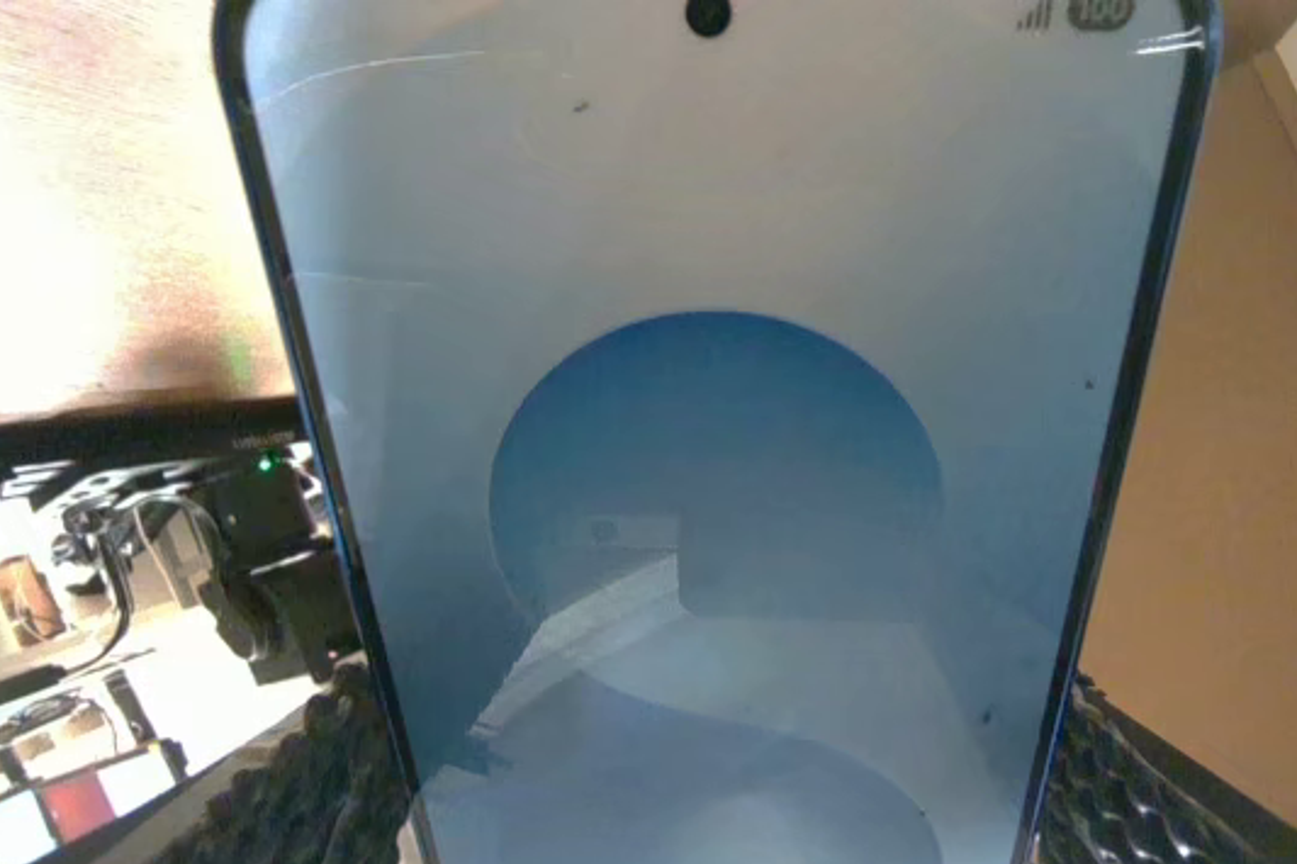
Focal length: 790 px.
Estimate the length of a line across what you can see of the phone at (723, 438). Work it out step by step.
True size ≈ 7.9 cm
Endpoints: (312, 438), (1127, 438)
Apparent size = 1127 - 312 = 815 px
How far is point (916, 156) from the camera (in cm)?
6.5
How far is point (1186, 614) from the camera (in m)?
0.788
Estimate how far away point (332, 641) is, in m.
0.469
